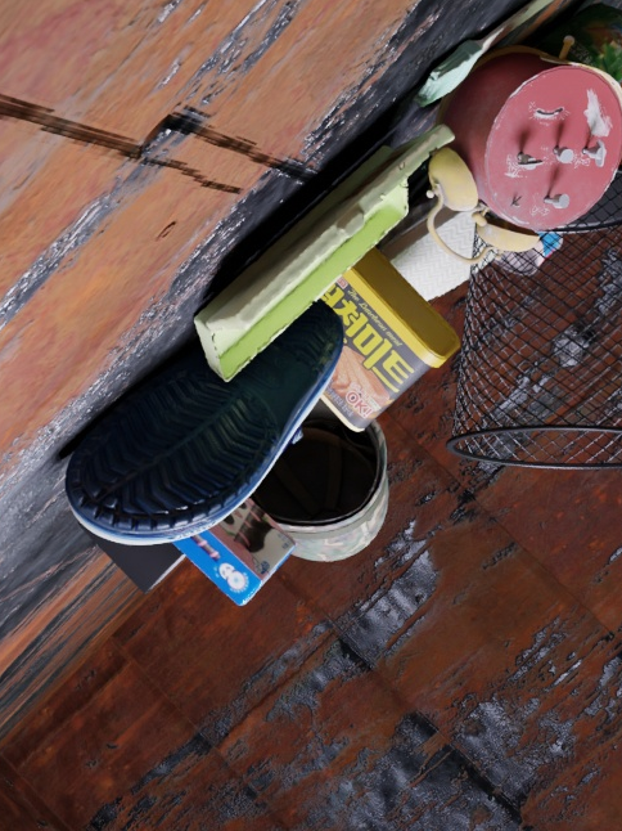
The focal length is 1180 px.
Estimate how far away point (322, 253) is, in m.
0.737
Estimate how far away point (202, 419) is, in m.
0.777
